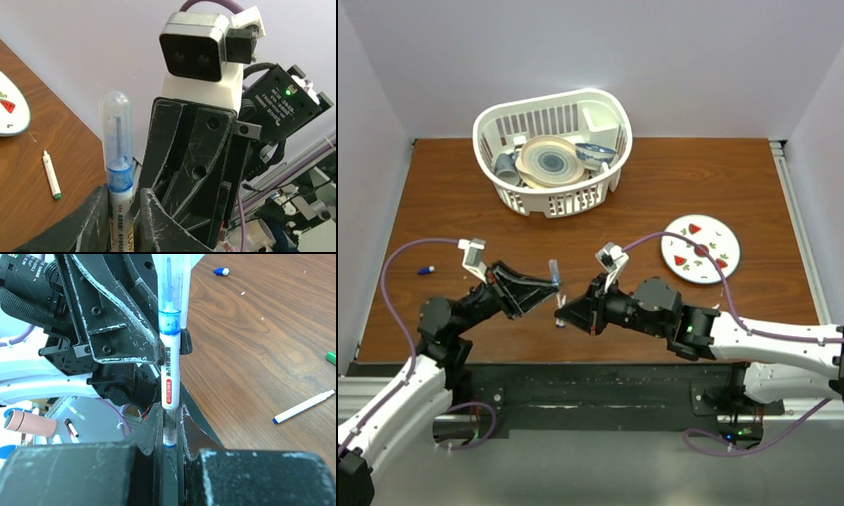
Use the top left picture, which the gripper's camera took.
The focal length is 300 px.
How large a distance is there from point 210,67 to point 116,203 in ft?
0.391

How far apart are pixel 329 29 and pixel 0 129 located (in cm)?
73.7

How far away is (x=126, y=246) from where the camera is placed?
146 mm

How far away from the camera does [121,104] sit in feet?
0.401

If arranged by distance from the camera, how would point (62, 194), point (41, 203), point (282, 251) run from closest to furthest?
point (41, 203), point (62, 194), point (282, 251)

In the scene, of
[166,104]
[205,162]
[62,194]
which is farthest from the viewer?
[62,194]

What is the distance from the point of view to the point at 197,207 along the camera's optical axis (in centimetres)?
21.3

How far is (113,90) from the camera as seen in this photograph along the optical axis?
2.684 ft

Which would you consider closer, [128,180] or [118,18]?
[128,180]

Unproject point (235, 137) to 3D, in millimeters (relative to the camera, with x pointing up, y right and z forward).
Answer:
(-8, 47, 219)

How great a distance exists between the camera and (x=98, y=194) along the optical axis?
0.121 meters

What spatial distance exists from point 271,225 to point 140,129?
2.813 ft

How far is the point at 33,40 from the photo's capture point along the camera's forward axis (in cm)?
79.6

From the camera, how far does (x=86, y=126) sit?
0.781 meters

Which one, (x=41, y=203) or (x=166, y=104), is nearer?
(x=166, y=104)

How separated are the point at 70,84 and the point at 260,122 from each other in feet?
2.163

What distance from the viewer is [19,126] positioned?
518mm

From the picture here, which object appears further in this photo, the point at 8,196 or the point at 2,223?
the point at 8,196

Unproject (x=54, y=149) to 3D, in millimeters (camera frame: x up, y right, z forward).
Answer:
(-48, -225, 583)

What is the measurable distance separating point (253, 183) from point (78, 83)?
1.815 feet

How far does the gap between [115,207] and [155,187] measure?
0.062 meters

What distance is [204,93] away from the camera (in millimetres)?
224

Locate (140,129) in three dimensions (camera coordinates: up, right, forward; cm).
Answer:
(-0.9, -7.7, 84.1)
